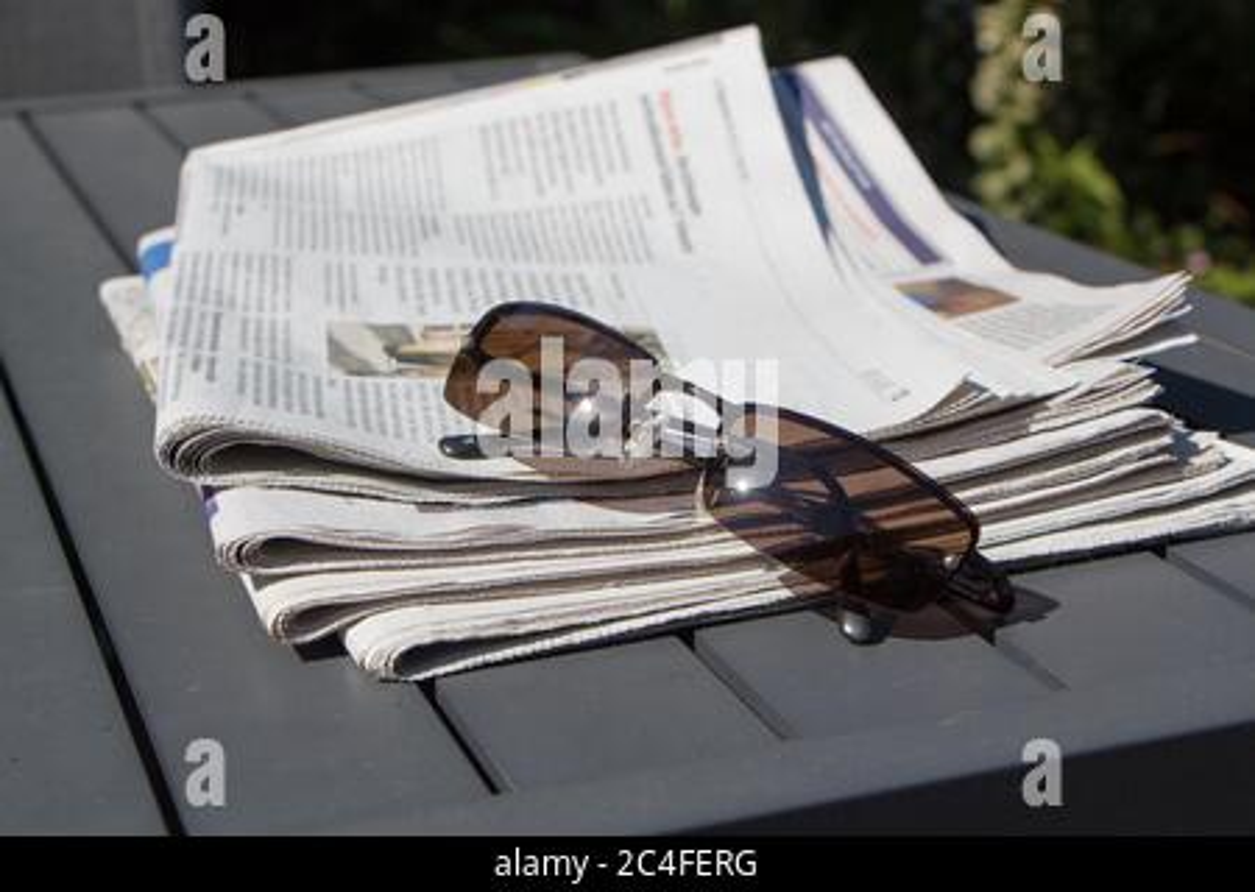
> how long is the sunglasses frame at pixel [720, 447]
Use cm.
Approx. 13.3 cm
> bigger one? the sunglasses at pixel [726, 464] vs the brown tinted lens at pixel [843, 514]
The sunglasses
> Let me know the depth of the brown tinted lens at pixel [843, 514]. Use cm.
Approx. 67.1 cm
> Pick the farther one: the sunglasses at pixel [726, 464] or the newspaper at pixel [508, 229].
The newspaper
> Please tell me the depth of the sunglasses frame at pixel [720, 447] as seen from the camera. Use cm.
Approx. 68.6 cm
